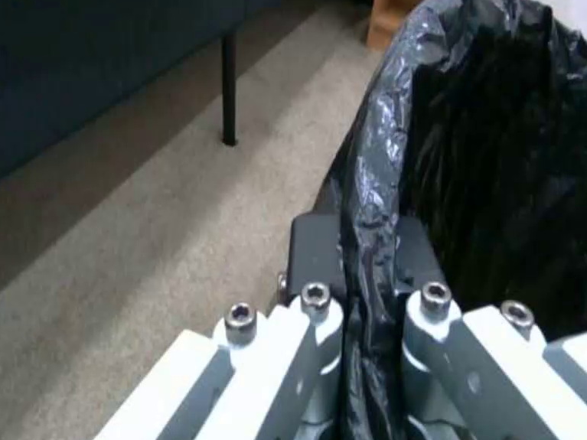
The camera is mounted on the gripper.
the spot at (12,94) range from camera: 29.1 cm.
the spot at (144,196) distance from viewpoint: 63.4 cm.
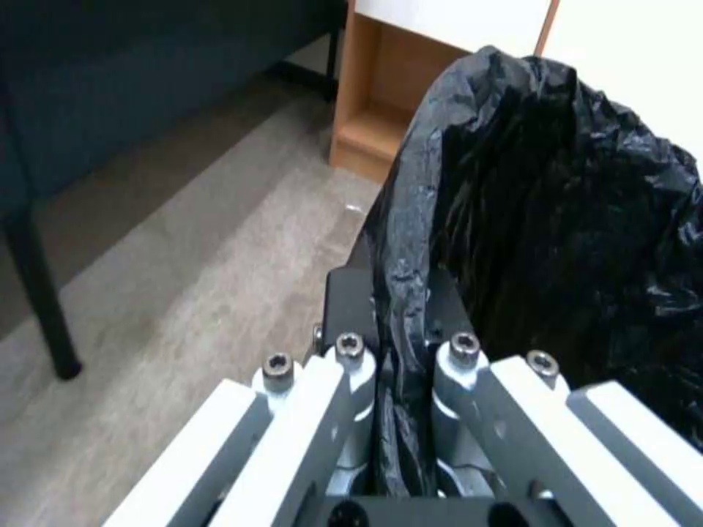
the spot at (143,107) range from camera: 41.7 cm.
the spot at (238,99) distance from viewpoint: 104.2 cm.
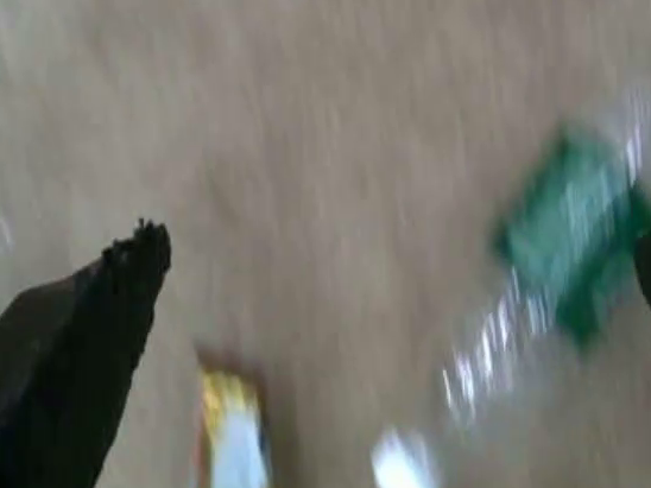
the bottle at (549,283) range from camera: 24.1 cm.
the spot at (278,426) distance from viewpoint: 33.1 cm.
